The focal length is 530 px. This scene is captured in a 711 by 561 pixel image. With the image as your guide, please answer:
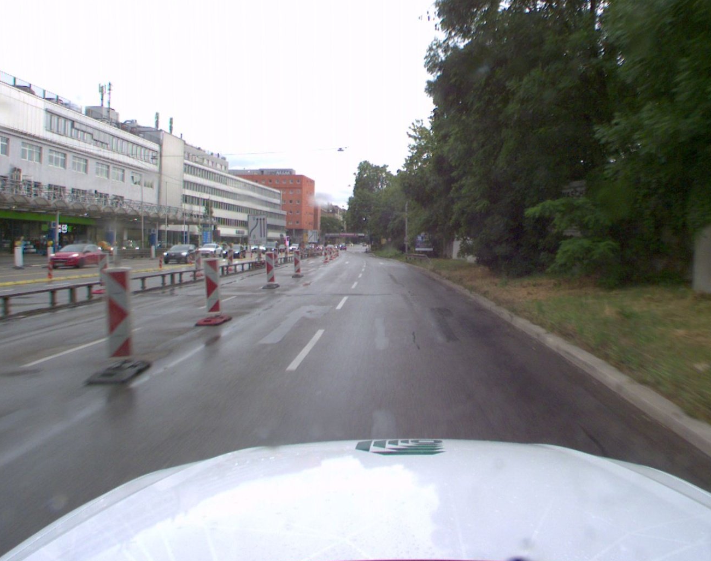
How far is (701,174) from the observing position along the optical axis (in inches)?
362

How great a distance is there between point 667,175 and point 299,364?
7.29 meters

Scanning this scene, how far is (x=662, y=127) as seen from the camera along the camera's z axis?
8.06 m

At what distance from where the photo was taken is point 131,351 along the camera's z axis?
6.62 meters

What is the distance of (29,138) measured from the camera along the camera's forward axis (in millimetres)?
57646

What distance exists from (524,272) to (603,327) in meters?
11.0

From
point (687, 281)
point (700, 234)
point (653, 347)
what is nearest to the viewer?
point (653, 347)

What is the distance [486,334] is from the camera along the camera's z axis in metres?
8.73

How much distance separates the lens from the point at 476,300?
45.4 feet

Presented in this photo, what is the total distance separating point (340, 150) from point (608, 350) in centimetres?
3763

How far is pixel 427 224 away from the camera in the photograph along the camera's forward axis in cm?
3874

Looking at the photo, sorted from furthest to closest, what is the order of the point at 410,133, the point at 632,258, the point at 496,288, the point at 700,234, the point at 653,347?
the point at 410,133
the point at 496,288
the point at 632,258
the point at 700,234
the point at 653,347

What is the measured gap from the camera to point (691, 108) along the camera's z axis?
816 centimetres

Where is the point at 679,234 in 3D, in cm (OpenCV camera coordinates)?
(728, -102, 1126)

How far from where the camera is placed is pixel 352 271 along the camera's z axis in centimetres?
2856

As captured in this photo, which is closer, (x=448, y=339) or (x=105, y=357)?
(x=105, y=357)

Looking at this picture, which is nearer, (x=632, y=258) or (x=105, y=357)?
(x=105, y=357)

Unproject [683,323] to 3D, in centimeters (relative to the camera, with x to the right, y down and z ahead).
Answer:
(448, 57, 695)

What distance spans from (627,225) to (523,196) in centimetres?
581

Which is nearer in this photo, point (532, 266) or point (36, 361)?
point (36, 361)

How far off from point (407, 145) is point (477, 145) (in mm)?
26664

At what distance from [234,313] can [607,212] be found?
8575 mm

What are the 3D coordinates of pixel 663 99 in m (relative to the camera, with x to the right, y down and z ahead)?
(6.20, -3.57, 9.91)
